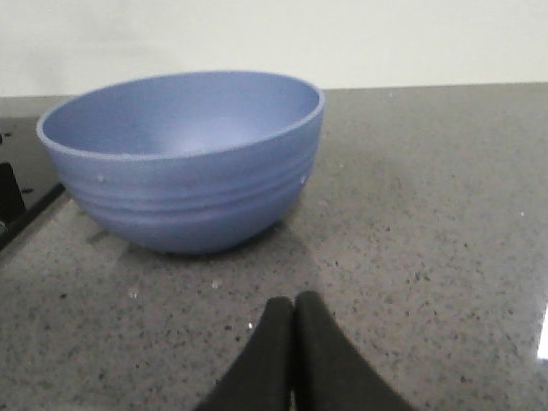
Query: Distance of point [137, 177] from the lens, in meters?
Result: 0.208 meters.
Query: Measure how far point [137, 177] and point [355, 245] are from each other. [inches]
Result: 4.8 inches.
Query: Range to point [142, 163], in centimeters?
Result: 20.3 centimeters.
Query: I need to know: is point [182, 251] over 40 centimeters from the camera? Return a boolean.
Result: False
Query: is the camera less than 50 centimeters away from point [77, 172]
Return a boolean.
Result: True
